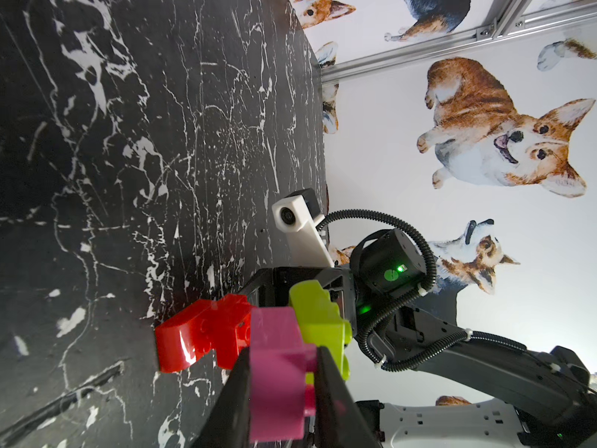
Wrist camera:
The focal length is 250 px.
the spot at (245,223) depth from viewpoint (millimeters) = 292
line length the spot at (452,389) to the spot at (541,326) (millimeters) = 263
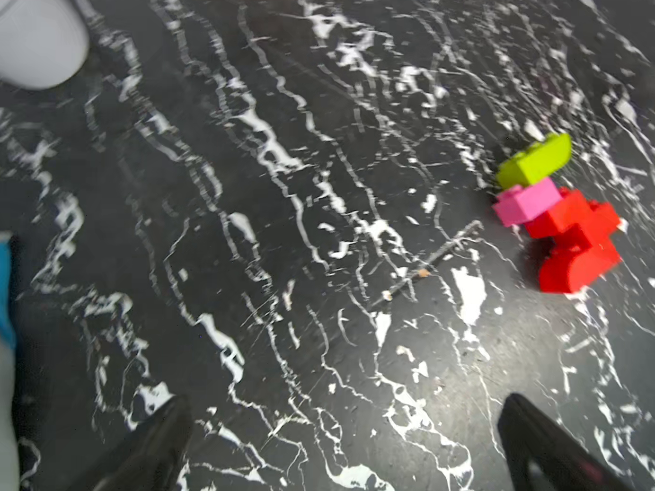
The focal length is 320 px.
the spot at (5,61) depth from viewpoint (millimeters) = 218
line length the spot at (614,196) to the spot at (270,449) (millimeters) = 336
